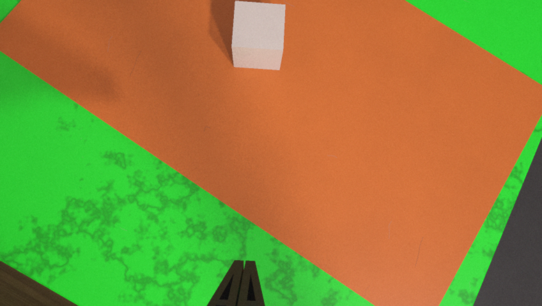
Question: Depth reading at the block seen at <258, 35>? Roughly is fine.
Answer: 311 mm.

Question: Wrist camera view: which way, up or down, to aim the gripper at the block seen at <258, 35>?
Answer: Up.

